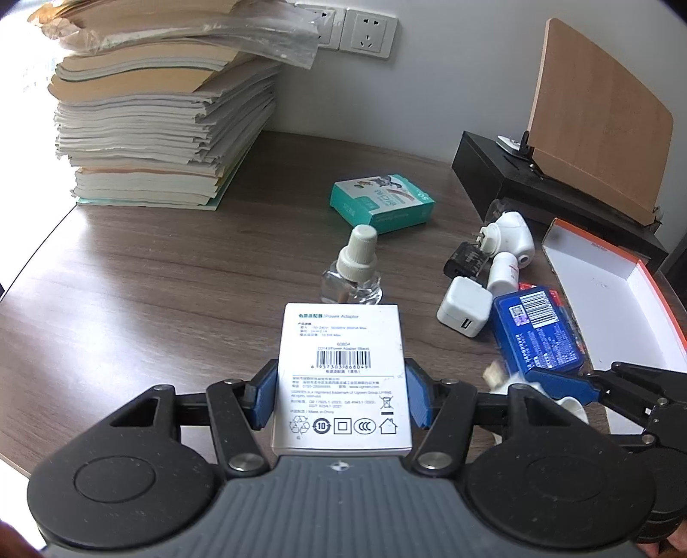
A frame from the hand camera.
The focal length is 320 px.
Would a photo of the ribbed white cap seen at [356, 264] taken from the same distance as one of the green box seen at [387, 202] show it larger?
no
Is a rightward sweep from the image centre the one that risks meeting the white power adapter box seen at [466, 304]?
yes
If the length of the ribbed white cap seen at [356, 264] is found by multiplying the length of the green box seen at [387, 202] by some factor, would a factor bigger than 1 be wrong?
yes
